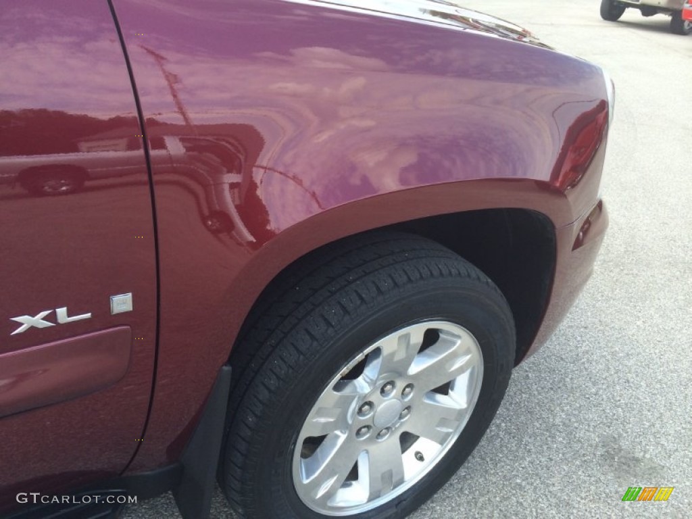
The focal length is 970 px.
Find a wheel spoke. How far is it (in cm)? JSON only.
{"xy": [328, 466], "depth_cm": 226.4}
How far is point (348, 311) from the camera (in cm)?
204.5
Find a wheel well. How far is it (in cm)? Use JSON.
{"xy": [483, 248], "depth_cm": 261.3}
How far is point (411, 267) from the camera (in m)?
2.133
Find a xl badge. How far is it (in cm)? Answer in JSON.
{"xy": [45, 323], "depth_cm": 175.6}
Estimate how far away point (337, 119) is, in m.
1.919
